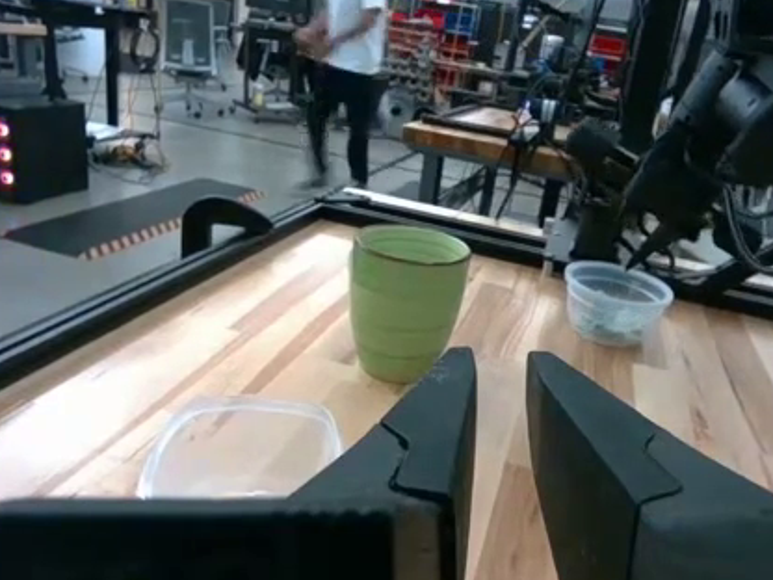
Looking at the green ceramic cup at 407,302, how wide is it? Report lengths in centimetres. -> 8.6 centimetres
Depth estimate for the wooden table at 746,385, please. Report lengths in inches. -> 22.6 inches
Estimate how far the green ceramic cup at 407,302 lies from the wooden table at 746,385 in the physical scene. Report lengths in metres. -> 0.348 metres
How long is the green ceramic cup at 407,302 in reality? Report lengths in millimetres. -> 130 millimetres
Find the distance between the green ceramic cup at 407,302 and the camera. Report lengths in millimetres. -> 453 millimetres
